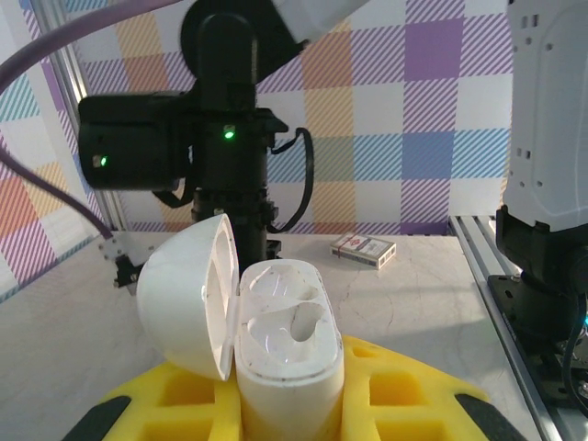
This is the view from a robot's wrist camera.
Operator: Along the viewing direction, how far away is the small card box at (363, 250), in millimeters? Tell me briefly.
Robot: About 568 mm from the camera.
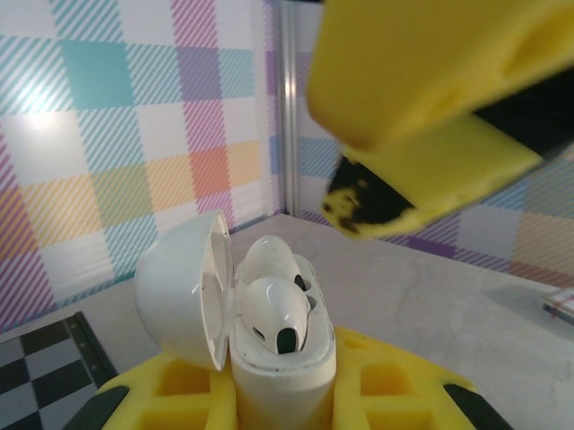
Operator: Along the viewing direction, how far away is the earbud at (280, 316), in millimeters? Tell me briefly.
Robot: About 62 mm from the camera.
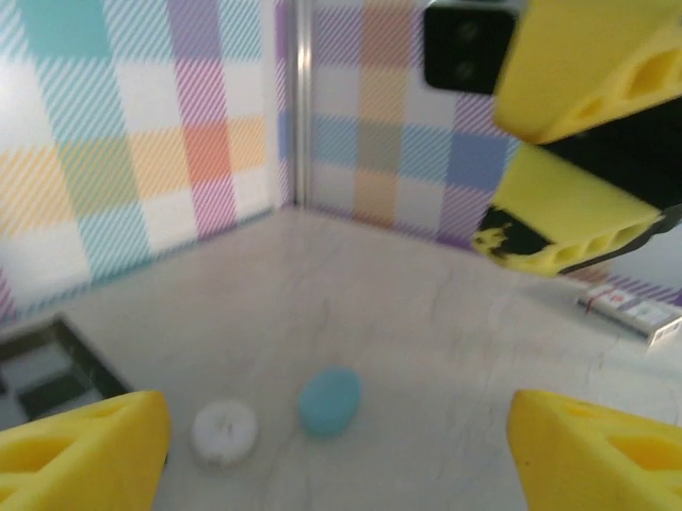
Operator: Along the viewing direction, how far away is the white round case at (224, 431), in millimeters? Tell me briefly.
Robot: About 296 mm from the camera.
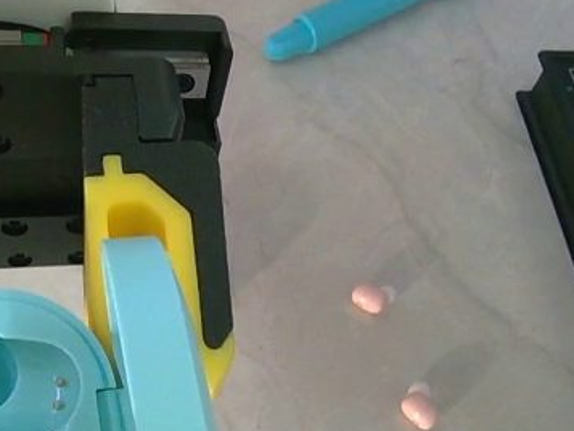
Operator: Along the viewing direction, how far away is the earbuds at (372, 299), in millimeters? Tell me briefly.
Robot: About 403 mm from the camera.
